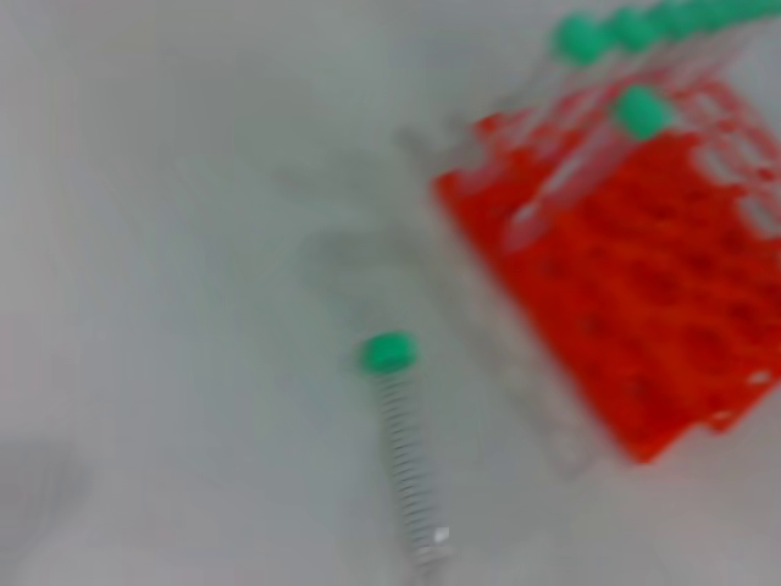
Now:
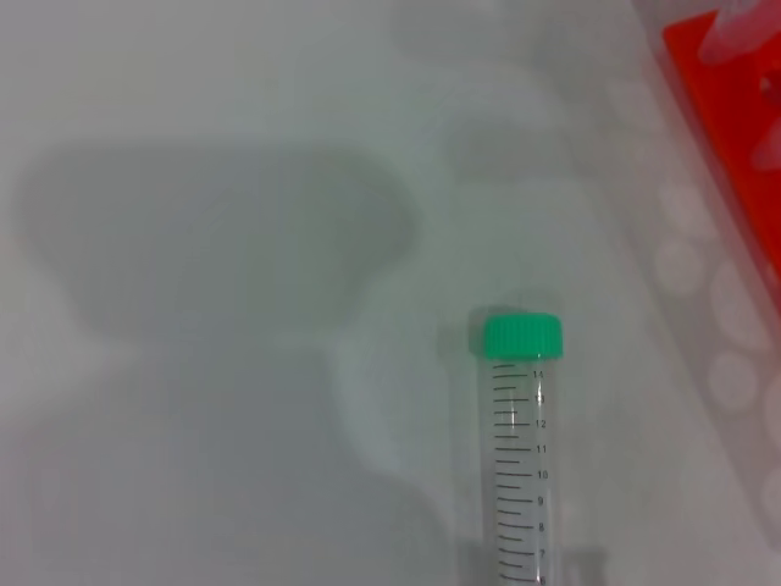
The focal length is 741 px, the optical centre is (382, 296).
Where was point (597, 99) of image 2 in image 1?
[413, 216]
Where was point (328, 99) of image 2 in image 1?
[250, 216]
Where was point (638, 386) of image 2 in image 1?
[467, 384]
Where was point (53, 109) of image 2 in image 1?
[67, 224]
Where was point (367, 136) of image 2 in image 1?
[278, 238]
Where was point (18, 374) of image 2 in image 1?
[59, 398]
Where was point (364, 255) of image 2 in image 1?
[286, 311]
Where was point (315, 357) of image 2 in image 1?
[263, 376]
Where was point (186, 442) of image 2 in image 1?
[183, 437]
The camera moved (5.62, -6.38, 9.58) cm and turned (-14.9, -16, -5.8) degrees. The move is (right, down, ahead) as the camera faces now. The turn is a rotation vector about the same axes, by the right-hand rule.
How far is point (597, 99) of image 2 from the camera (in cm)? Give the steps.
Match in image 1: (413, 216)
Lens distortion: small
Without the rotation = (413, 216) rotated by (14.9, 16, 5.8) degrees = (659, 14)
Parallax in y = 14 − 99 = -85 px
Pixels from centre = 14 − 296 = -282 px
Depth = (focal length × move down − pixels from centre × move ahead) ÷ parallax = (741 × (-6.38) − (-282) × 9.58) ÷ (-85) = (-4727.58 − (-2701.56)) ÷ (-85) = -2026.02 ÷ (-85) = 23.8 cm
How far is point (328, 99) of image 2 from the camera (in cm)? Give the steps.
Match in image 1: (250, 216)
Lens distortion: small
Without the rotation = (250, 216) rotated by (14.9, 16, 5.8) degrees = (477, 8)
Parallax in x = 477 − 328 = 149 px
Pixels from centre = 477 − 382 = 95 px
Depth = (focal length × move right − pixels from centre × move ahead) ÷ parallax = (741 × 5.62 − 95 × 9.58) ÷ 149 = (4164.42 − 910.1) ÷ 149 = 3254.32 ÷ 149 = 21.8 cm
